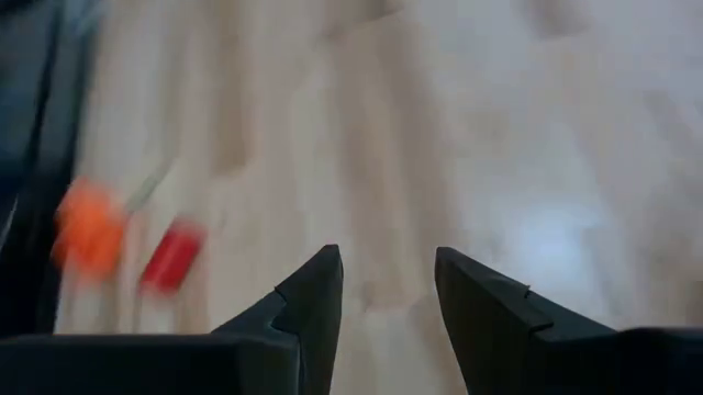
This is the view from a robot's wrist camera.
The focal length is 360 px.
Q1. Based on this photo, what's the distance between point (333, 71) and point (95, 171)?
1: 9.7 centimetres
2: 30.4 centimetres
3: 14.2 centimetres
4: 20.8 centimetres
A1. 2

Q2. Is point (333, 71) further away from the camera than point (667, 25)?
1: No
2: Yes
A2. 2

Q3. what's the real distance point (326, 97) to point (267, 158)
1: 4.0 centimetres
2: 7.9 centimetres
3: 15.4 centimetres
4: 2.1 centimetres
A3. 2

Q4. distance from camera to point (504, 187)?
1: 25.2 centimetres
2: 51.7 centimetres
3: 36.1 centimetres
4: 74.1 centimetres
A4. 1

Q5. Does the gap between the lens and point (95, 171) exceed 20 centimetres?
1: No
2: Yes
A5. 2

